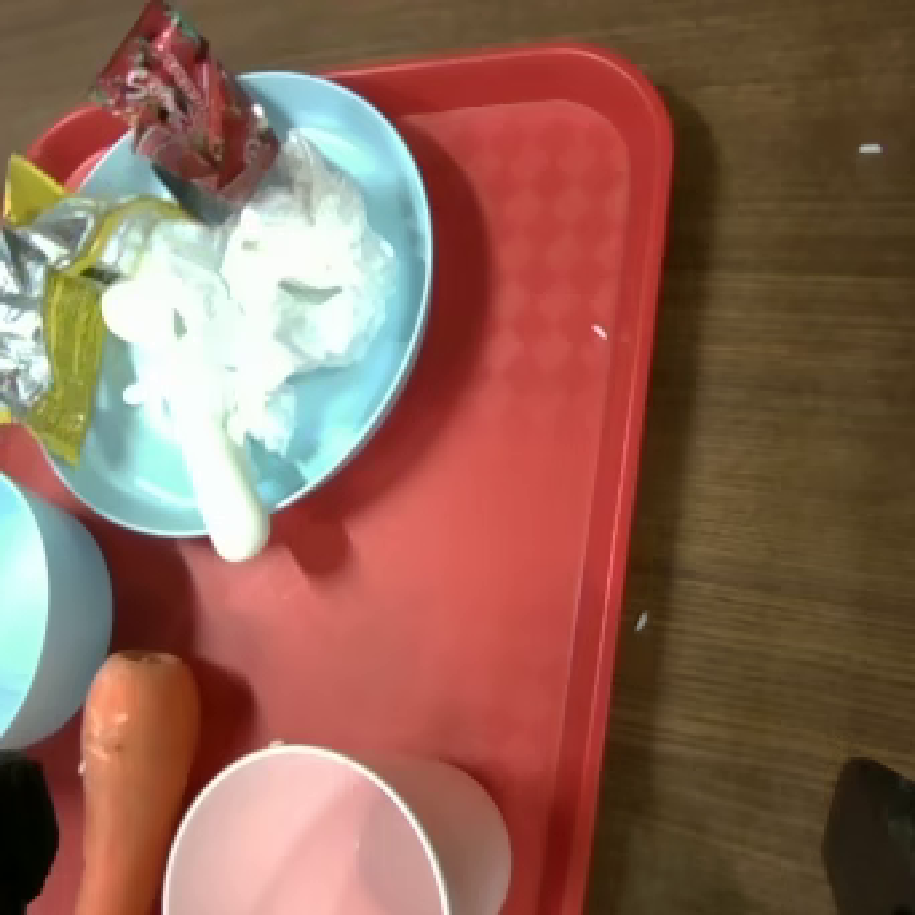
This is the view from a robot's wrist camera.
Prompt: If the right half of the photo were blacked out, could you still see the orange carrot located at (145, 704)?
Response: yes

Prompt: If each half of the frame held a separate inventory, which half's inventory, right or left, would contain the glossy round plate located at (127, 480)?
Response: left

